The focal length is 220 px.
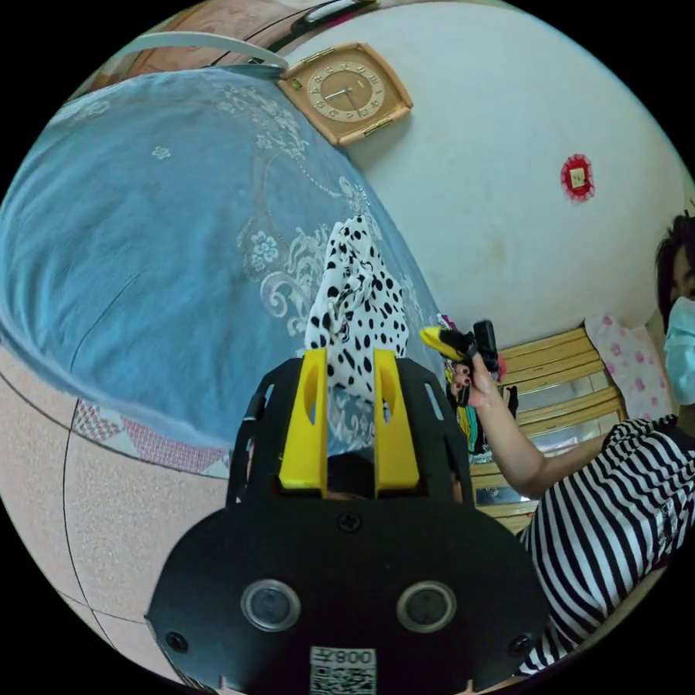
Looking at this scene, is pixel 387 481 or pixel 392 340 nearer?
pixel 387 481

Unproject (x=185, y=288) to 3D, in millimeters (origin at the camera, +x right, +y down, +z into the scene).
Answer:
(-146, -55, 159)

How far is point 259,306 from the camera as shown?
236mm

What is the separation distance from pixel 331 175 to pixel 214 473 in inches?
43.15

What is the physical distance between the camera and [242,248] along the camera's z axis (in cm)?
22.9

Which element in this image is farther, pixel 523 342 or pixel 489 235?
pixel 523 342

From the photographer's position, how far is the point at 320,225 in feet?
1.358

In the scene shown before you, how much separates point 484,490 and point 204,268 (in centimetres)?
239.4

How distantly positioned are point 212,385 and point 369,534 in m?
0.178

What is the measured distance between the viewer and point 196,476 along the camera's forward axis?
1.895 ft

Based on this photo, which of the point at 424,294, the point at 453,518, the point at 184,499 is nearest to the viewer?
the point at 453,518

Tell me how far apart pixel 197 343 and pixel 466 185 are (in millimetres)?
1285

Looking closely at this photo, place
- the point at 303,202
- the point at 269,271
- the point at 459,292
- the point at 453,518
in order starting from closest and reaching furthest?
the point at 453,518 → the point at 269,271 → the point at 303,202 → the point at 459,292

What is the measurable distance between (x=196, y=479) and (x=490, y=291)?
6.712ft

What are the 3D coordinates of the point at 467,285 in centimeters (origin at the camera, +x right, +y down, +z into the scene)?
(86.9, -45.6, 139.8)

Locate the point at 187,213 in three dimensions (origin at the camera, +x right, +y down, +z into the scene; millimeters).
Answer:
(-172, -146, 169)

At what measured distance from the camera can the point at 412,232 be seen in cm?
111.1

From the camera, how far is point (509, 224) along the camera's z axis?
3.074 feet

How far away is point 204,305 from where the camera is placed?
0.569 ft

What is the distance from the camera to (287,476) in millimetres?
61

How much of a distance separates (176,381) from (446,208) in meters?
1.309

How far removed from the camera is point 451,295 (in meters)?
1.497
